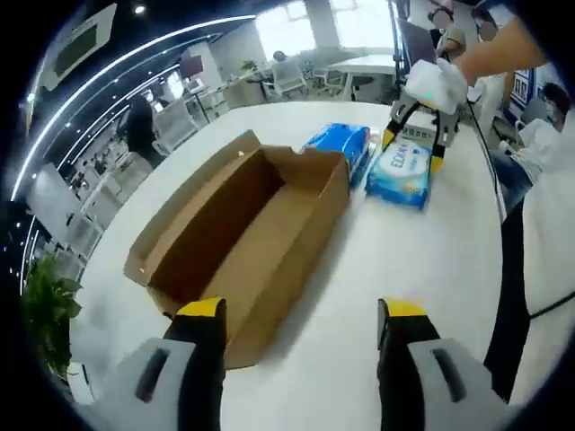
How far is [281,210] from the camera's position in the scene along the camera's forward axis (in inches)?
12.62

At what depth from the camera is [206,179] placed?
0.37 meters

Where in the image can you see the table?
(431, 278)

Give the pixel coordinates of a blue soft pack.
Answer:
[340,147]

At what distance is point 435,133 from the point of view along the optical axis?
0.941 ft

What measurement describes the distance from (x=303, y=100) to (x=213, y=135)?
2.75 metres

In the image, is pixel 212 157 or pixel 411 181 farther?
pixel 212 157

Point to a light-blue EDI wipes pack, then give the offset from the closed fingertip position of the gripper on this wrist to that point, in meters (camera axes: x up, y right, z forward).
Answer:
(404, 171), offset (0.117, 0.155, 0.112)

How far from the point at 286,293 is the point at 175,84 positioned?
415.5 cm

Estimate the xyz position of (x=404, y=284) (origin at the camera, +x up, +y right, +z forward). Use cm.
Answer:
(-8.3, 13.4, 20.1)

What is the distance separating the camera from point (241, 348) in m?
0.14

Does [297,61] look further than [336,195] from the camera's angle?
Yes

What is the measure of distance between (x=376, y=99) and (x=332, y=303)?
2426 millimetres

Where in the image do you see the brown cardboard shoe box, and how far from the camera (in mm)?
[243,224], 310 mm

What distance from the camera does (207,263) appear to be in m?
0.26

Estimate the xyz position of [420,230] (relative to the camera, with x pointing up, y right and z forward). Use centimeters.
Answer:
(-1.7, 18.1, 23.8)

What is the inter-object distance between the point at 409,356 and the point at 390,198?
25.6cm

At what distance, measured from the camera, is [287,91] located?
2440 millimetres

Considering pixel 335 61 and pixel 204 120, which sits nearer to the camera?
pixel 335 61

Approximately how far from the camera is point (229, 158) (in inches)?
15.13

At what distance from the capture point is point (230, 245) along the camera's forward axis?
29.6 centimetres
